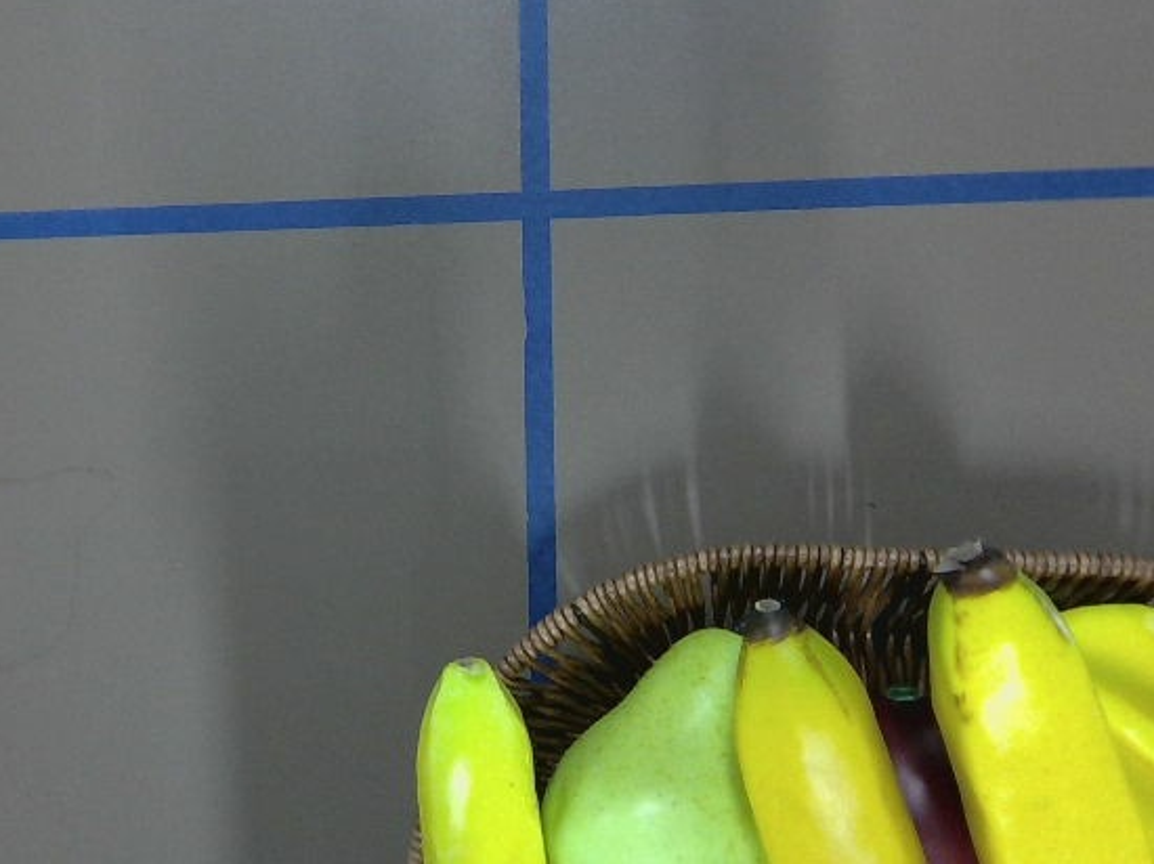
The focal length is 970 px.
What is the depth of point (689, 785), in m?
0.265
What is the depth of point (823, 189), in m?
0.329
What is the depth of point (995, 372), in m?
0.325
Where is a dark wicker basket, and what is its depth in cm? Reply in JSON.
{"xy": [586, 653], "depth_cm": 31.1}
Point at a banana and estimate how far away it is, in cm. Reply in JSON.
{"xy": [819, 779], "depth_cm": 23.0}
